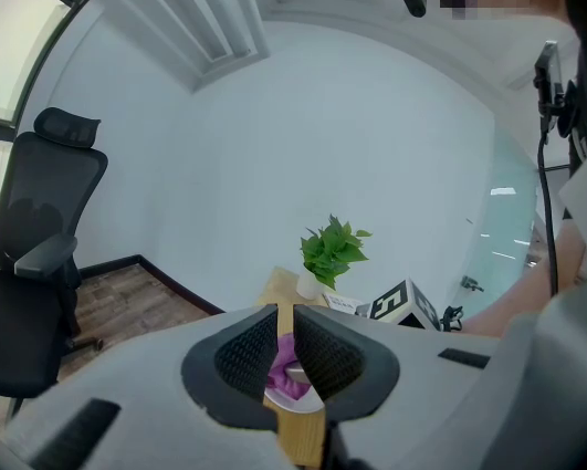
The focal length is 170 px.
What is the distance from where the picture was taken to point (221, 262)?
3.664 feet

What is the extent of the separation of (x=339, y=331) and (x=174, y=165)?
1.504 m

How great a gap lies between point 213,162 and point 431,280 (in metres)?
1.730

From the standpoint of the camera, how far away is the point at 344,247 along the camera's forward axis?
17.03 inches

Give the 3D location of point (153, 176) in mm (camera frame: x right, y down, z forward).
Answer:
(-1142, -466, 1058)

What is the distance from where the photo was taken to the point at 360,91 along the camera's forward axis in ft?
2.835

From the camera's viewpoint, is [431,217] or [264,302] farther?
[431,217]

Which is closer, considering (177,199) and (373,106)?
(373,106)

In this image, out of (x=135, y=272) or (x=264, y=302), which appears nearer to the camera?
(x=264, y=302)

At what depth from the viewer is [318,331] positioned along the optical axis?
8.5 cm

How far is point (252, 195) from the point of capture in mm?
1034

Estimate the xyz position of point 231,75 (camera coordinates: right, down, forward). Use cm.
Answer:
(-47.3, -124.5, 93.4)

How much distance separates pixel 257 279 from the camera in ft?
3.611

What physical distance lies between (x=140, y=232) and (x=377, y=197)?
6.133 feet

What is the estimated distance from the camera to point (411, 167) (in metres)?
0.903

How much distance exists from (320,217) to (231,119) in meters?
0.923

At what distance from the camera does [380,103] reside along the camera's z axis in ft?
2.828

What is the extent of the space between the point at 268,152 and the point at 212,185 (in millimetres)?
447

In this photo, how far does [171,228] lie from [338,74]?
1.700 meters

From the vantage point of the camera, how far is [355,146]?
0.926 m

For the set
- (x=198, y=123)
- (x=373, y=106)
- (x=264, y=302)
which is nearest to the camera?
(x=264, y=302)

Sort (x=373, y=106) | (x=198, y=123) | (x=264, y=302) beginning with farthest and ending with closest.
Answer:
(x=198, y=123)
(x=373, y=106)
(x=264, y=302)

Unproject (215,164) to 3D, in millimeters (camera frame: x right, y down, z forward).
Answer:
(-546, -492, 1035)
